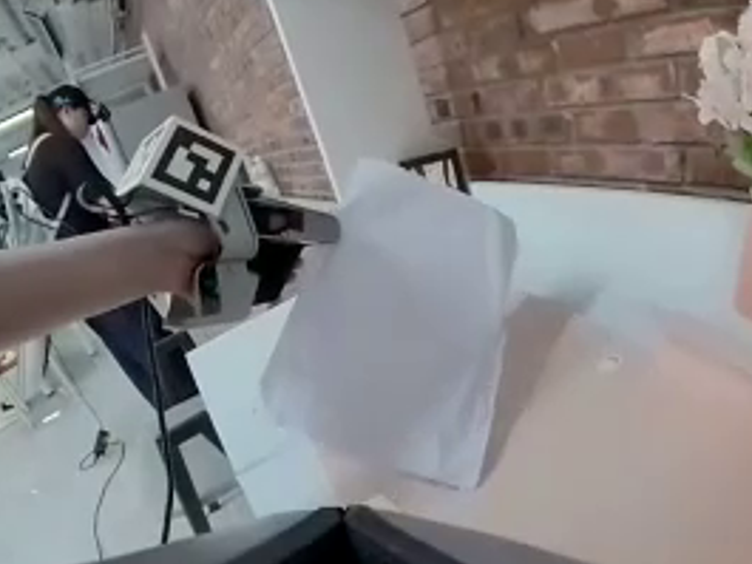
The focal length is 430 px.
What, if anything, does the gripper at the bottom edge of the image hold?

The gripper at the bottom edge does not appear to hold anything.

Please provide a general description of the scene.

The photo shows an indoor room with exposed brick, in which a person's arm extends from the left holding a gripper device bearing a black-and-white square marker. A white surface occupies the right side, with pale flowers at its edge. Another person in dark clothing and a cap stands in the background on the left.

Is the breadth of the sheet @ (390, 333) smaller than 10 cm? Write 1 for yes and 0 for no.

0

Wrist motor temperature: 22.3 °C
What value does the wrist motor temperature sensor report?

22.3 °C

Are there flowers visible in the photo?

Yes, there are.

